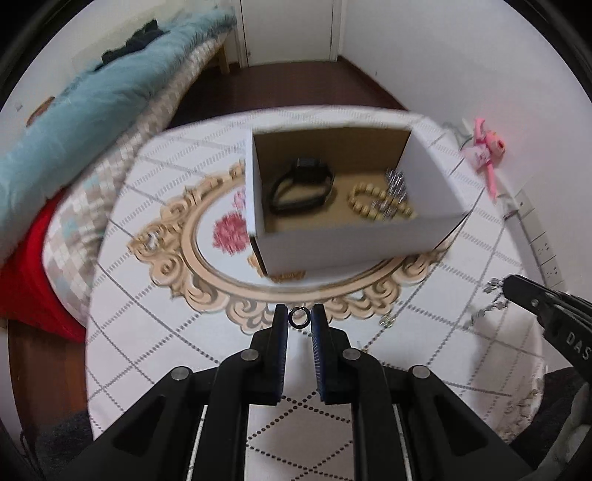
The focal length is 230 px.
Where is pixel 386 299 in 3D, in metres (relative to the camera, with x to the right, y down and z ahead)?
(0.080, 0.044, 0.191)

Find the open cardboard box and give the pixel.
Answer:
(355, 241)

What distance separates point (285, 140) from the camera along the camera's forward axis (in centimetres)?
20.4

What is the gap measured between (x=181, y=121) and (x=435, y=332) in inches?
60.22

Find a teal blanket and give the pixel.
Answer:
[93,111]

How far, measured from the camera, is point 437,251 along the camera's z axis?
0.698 feet

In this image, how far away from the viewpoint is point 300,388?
15.8cm

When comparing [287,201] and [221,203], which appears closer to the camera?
[287,201]

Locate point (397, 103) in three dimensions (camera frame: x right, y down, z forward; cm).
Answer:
(61.2, -90.9, 108.2)

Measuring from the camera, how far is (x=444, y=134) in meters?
0.320

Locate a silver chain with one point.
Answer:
(396,185)

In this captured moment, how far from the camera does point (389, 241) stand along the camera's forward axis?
174 mm

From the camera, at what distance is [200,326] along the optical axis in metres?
0.180

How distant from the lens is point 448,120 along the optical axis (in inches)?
28.72

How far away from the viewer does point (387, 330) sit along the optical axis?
0.178 m

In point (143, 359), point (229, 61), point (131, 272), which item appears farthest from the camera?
point (229, 61)

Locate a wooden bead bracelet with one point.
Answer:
[374, 202]

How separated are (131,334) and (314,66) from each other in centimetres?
219.6

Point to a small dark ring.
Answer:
[298, 318]

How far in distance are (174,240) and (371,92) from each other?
5.482ft

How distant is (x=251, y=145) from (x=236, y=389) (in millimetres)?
182

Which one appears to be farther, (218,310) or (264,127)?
(264,127)

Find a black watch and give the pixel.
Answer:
(302, 185)
